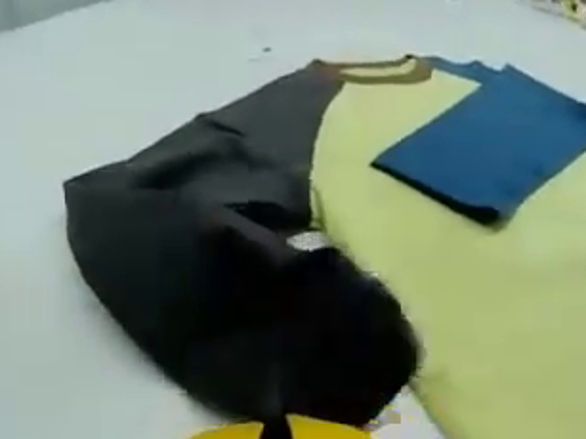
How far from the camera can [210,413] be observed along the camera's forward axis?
134 mm

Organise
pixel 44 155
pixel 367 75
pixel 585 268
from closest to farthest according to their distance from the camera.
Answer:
pixel 585 268 → pixel 44 155 → pixel 367 75

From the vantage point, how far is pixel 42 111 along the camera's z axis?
1.057ft

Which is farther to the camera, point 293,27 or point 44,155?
point 293,27

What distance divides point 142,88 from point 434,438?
35.5cm

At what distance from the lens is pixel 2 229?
0.202 m

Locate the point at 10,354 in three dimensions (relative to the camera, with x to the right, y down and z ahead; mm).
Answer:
(-126, 60, 142)

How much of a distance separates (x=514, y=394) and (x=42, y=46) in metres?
0.704

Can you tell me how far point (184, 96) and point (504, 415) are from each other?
0.323 metres

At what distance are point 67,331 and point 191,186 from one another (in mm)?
99

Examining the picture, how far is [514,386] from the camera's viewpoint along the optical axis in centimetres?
14.0

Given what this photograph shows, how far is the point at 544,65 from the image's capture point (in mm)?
487

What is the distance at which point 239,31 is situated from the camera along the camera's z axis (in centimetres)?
48.5

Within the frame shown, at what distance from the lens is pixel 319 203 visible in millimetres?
209

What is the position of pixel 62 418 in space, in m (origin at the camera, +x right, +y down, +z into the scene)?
(-0.088, 0.077, 0.124)

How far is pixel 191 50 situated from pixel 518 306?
0.413 meters

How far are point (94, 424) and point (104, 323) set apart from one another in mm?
48

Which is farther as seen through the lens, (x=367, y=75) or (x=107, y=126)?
(x=367, y=75)

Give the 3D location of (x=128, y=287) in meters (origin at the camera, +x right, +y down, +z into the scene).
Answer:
(-0.066, 0.027, 0.152)

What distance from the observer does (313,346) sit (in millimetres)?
125

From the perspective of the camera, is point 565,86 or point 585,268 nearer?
point 585,268

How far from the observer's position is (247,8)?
596 millimetres

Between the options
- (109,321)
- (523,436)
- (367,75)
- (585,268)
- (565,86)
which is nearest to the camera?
(523,436)
